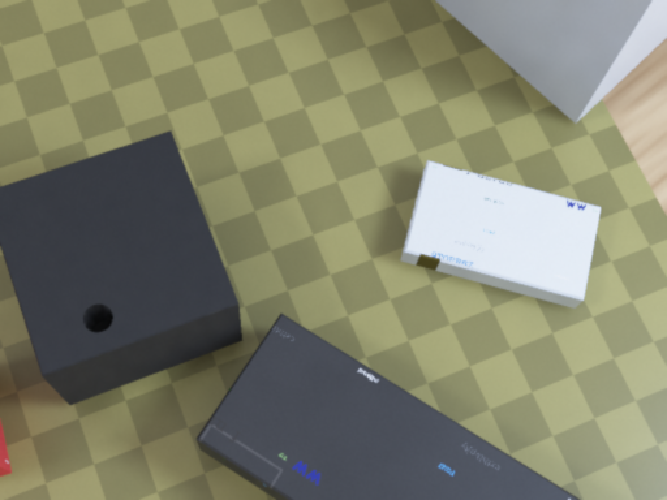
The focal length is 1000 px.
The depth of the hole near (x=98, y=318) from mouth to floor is 2 cm.
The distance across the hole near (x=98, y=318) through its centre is 1 cm.
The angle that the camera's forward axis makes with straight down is 20 degrees.
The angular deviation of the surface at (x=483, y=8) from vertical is 0 degrees.
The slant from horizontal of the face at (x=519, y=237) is 0 degrees.
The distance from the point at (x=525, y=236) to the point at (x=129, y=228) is 14 cm.
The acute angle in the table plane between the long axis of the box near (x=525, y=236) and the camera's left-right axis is 15 degrees.
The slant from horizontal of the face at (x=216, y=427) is 1 degree.
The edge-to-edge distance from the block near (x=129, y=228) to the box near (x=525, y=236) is 6 cm.
